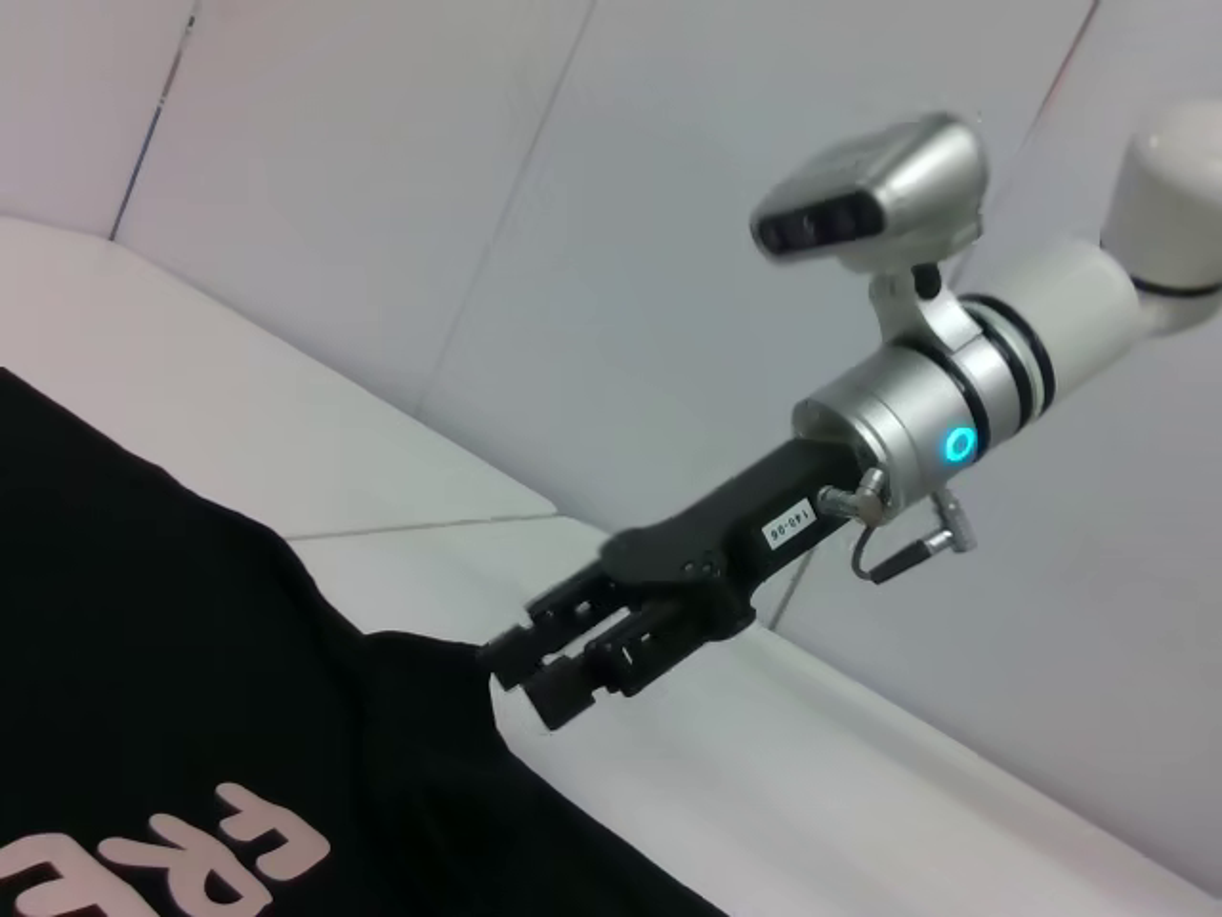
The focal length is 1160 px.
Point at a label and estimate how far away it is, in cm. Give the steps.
Location: (799, 516)
Edge pixels: (765, 540), (811, 509)
Span in pixels = sqrt((811 - 765)^2 + (540 - 509)^2) = 55 px
Real span: about 2.2 cm
Depth = focal length * real span / span in pixels = 1160 * 2.2 / 55 = 46.4 cm
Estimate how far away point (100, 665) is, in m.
0.419
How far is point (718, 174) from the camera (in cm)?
86.0
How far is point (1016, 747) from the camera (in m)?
0.800
